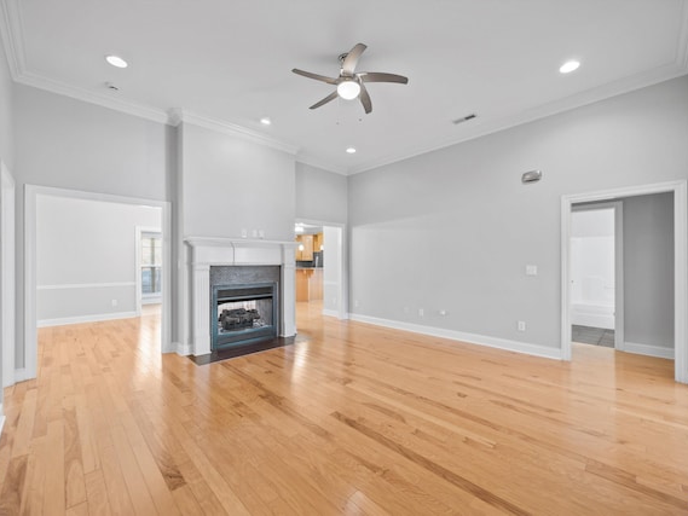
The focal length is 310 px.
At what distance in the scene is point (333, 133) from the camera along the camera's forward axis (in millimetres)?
4846

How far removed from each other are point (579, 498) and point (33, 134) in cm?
570

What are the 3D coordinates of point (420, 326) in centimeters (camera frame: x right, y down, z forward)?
(136, 122, 536)

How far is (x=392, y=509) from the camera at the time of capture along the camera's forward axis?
1.55m

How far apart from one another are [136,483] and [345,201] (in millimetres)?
5687

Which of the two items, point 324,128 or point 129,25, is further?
point 324,128

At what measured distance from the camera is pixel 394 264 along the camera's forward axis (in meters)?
5.82

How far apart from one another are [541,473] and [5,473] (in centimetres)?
318

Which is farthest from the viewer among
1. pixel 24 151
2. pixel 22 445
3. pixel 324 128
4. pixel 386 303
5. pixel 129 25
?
pixel 386 303

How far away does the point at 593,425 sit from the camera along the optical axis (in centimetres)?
229

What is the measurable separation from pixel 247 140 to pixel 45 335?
4.80 m

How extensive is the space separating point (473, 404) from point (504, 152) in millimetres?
3494

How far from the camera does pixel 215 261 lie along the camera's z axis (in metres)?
4.43

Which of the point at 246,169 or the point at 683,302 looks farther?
the point at 246,169

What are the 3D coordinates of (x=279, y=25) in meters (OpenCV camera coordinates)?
(-0.54, -1.99, 2.65)

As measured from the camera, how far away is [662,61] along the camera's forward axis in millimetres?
2963

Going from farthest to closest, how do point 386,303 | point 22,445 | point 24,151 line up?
point 386,303, point 24,151, point 22,445

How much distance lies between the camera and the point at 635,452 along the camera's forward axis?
195cm

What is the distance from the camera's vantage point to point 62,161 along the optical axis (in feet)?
12.0

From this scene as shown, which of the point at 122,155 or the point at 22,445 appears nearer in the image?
the point at 22,445

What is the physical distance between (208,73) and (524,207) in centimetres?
424

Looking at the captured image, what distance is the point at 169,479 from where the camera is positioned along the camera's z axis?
5.95 ft

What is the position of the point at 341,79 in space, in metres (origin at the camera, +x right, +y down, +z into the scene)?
(-0.02, -1.67, 2.86)
